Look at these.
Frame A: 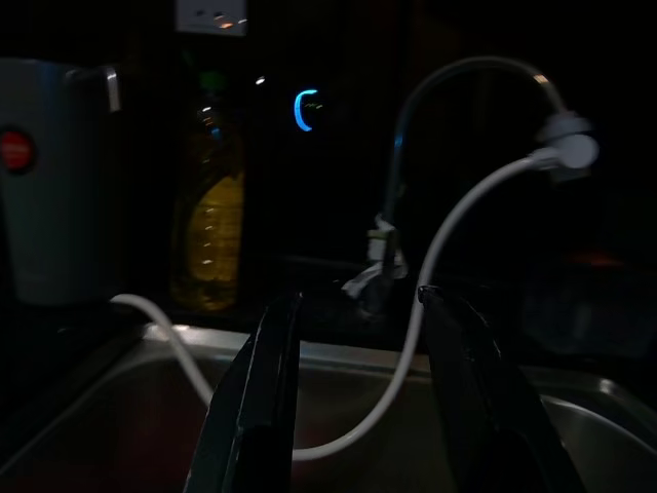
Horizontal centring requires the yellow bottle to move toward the right.
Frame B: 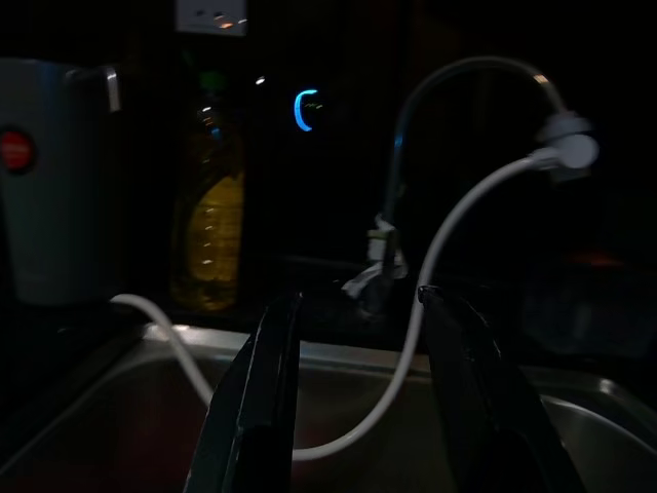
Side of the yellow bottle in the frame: left.
